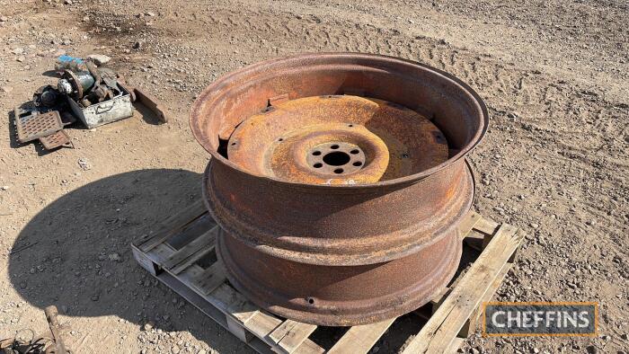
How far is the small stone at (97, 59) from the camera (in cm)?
647.3
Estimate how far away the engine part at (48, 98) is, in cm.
545.7
